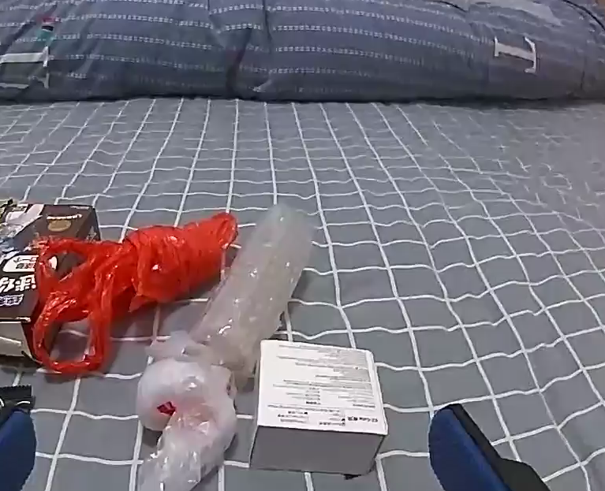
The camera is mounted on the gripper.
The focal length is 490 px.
The surface at (196, 282) and the surface at (286, 433) differ in depth, and the closer of them is the surface at (286, 433).
In the comparison between the surface at (214, 49) and the surface at (139, 444), the closer to the camera is the surface at (139, 444).
Comparing how far the surface at (438, 82) and the surface at (309, 135) are from the camera, the farther is the surface at (438, 82).
Along the camera's viewing axis, the surface at (393, 142) is 0.725 metres out.
The straight-line distance between the surface at (286, 433) and the surface at (309, 135) is 0.558 metres.
The surface at (196, 282) and the surface at (214, 49) are 0.561 metres apart.
